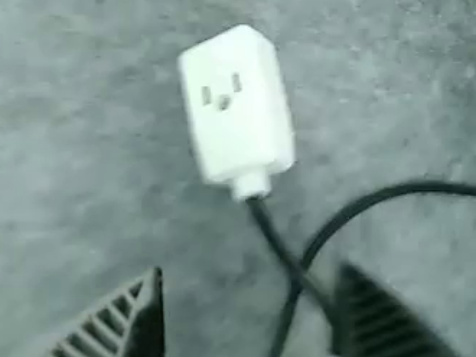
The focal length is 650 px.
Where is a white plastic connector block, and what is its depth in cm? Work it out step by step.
Position in the image: (241, 130)
Opposite edges: (222, 33), (254, 194)
Apparent span = sqrt((254 - 222)^2 + (194 - 33)^2) = 164 px
True span: about 5.6 cm
Distance = focal length * true span / apparent span = 650 * 5.6 / 164 = 22.2 cm
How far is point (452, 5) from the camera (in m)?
0.281
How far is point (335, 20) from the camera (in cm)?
26.4
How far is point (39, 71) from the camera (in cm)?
22.7
